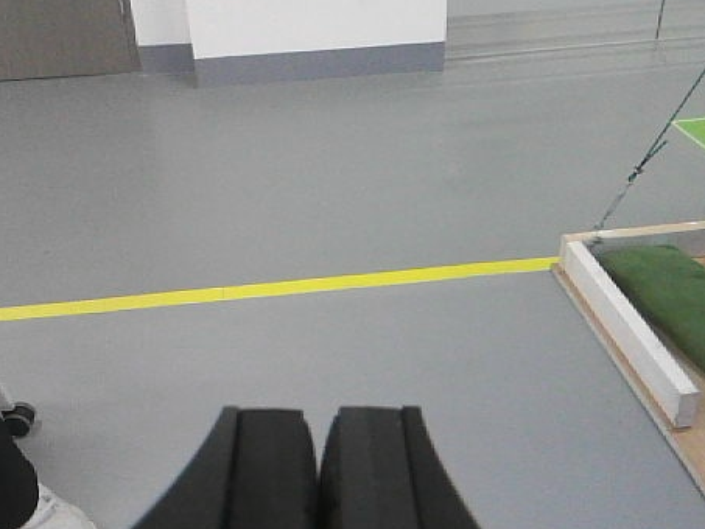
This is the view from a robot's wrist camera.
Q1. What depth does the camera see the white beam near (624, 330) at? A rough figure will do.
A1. 5 ft

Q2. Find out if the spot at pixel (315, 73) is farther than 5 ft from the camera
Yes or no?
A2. yes

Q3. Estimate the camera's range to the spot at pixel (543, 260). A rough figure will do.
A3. 6 ft

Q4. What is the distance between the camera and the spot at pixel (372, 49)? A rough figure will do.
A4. 10 ft

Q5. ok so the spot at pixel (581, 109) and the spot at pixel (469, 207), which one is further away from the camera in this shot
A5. the spot at pixel (581, 109)

